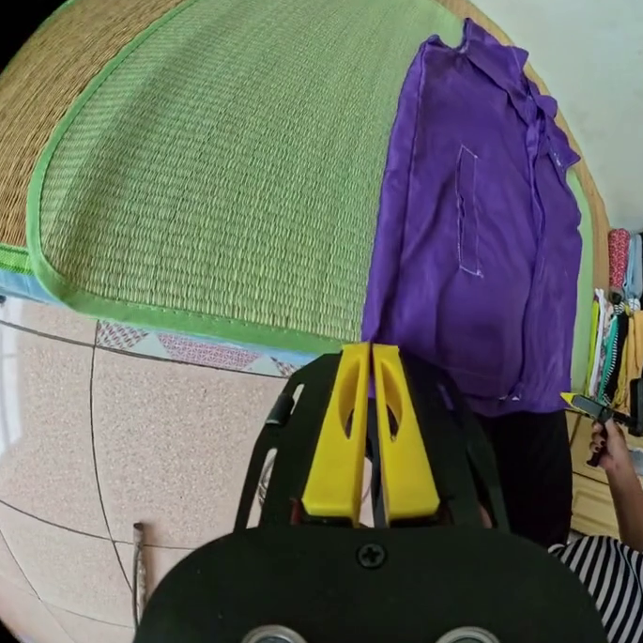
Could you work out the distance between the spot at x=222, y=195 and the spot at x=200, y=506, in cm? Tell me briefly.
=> Measured in 3D, the distance from the spot at x=222, y=195 to the spot at x=200, y=506 is 107.7 cm.
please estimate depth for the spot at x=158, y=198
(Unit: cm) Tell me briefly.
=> The estimated depth of the spot at x=158, y=198 from the camera is 17.7 cm.
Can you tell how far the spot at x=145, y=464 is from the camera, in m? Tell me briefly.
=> Measured from the camera, the spot at x=145, y=464 is 0.746 m away.
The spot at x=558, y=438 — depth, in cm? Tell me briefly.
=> The spot at x=558, y=438 is at a depth of 43.3 cm.
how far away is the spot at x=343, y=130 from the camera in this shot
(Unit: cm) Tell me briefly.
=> The camera is separated from the spot at x=343, y=130 by 24.2 cm.
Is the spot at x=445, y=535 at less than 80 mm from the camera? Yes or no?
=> yes
